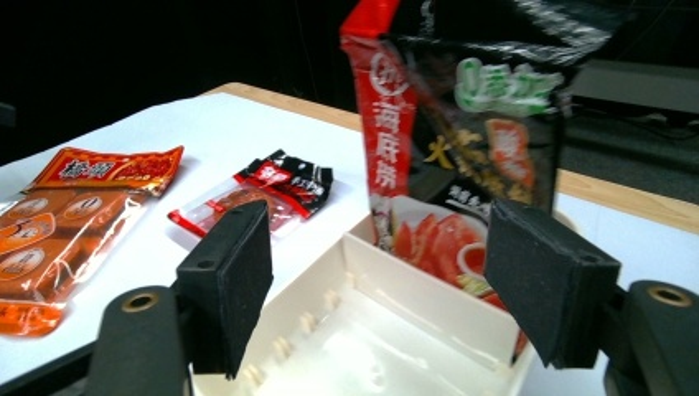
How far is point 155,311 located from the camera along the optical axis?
61 mm

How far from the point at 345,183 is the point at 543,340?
34.2cm

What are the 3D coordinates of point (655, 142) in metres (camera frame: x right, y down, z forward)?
(1.362, -0.245, 1.581)

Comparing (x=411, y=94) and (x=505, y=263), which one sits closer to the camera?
(x=505, y=263)

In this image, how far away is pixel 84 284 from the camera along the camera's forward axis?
12.77 inches

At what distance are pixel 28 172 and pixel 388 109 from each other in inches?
21.45

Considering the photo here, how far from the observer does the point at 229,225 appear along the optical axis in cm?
8.5

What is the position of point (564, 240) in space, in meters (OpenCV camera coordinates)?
(0.046, 0.009, 0.075)

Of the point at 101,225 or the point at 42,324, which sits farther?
the point at 101,225

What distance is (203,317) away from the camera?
0.222ft

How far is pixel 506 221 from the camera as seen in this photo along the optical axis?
0.090 meters

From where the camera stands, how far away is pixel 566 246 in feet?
0.236

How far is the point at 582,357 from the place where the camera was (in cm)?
7.1

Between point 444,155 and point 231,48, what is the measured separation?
1483 mm

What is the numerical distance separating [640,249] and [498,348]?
0.194 m

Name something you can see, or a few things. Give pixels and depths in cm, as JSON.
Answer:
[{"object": "dark soup-base pouch", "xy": [469, 108], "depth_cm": 15.1}]

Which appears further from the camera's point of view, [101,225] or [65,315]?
[101,225]

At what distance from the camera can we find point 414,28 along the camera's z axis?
6.40 inches
